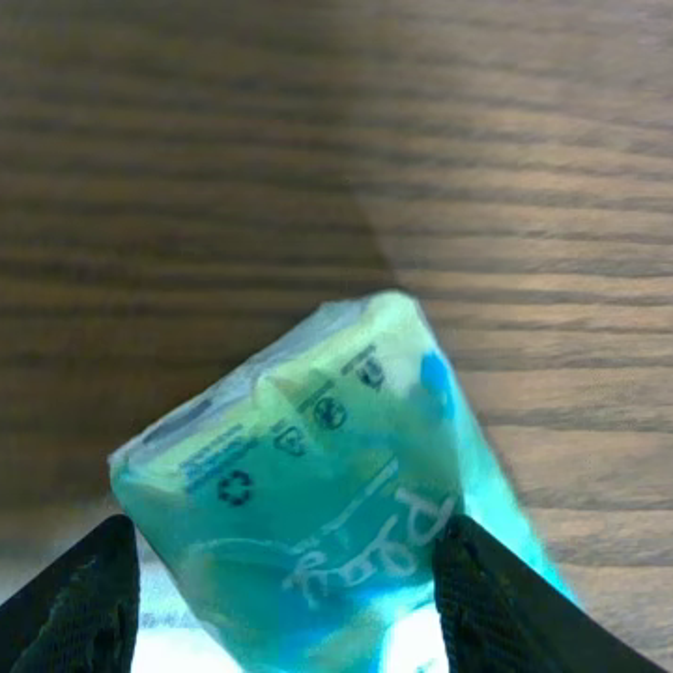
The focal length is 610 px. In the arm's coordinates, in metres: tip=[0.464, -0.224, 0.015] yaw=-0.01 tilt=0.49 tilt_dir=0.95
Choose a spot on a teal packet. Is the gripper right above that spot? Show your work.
Teal packet: at (292, 485)
Going straight down, the gripper lands at: (276, 552)
Offset right in the picture ≈ 0.000 m
Offset up in the picture ≈ 0.014 m
Picture right, in the arm's axes = (cos(yaw), sin(yaw)) = (cos(-0.01), sin(-0.01)) = (1.000, -0.010)
Picture up, in the arm's axes = (-sin(yaw), cos(yaw)) = (0.010, 1.000)
Move = offset right × picture right + offset up × picture up = 0.000 × (1.000, -0.010) + 0.014 × (0.010, 1.000) = (0.000, 0.014) m
Target = tip + move = (0.464, -0.224) + (0.000, 0.014) = (0.464, -0.210) m
Length of the move = √(0.000² + 0.014²) = 0.014 m
Lined up (within 0.02 m)? 0.014 < 0.02, so yes
